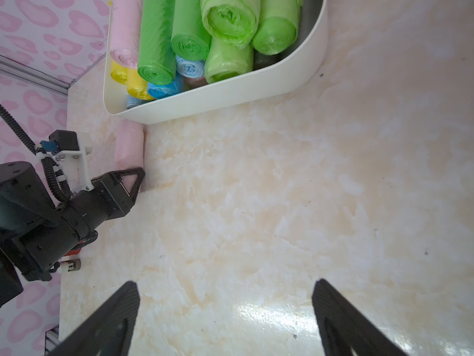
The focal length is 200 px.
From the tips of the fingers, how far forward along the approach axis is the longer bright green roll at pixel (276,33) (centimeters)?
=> Approx. 17 centimeters
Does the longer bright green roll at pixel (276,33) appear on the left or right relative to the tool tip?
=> Right
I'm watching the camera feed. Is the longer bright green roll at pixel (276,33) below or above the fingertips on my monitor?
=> Above
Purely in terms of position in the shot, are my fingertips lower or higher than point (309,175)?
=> Lower
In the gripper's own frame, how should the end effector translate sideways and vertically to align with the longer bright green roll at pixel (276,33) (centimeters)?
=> Right 5 centimeters; up 12 centimeters
